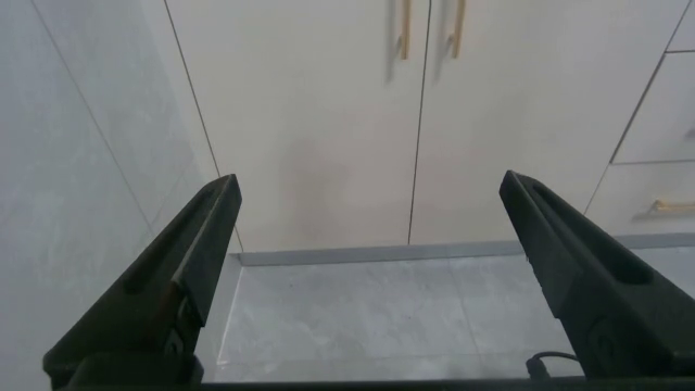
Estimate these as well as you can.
Is the gap between the camera and the spot at pixel (124, 110) smaller than 30 centimetres?
A: No B: Yes
Answer:
A: No
Depth to the spot at pixel (407, 176), please.
A: 15.6 centimetres B: 33.7 centimetres C: 72.7 centimetres
Answer:
C: 72.7 centimetres
the spot at pixel (576, 30) further from lens than the spot at pixel (437, 230)
A: No B: Yes
Answer:
A: No
So how far away from us is the spot at pixel (536, 53) in this picture?
A: 235.9 centimetres B: 475.1 centimetres C: 117.2 centimetres D: 58.2 centimetres
Answer:
D: 58.2 centimetres
How far back from the lens is the spot at pixel (675, 155)?
A: 130.3 centimetres B: 71.0 centimetres
Answer:
B: 71.0 centimetres
distance the spot at pixel (124, 110) and the spot at pixel (595, 183)
A: 88.6 centimetres B: 58.0 centimetres
Answer:
A: 88.6 centimetres
i need the depth for the spot at pixel (595, 183)
A: 75.0 centimetres B: 114.1 centimetres C: 173.5 centimetres D: 263.8 centimetres
Answer:
A: 75.0 centimetres
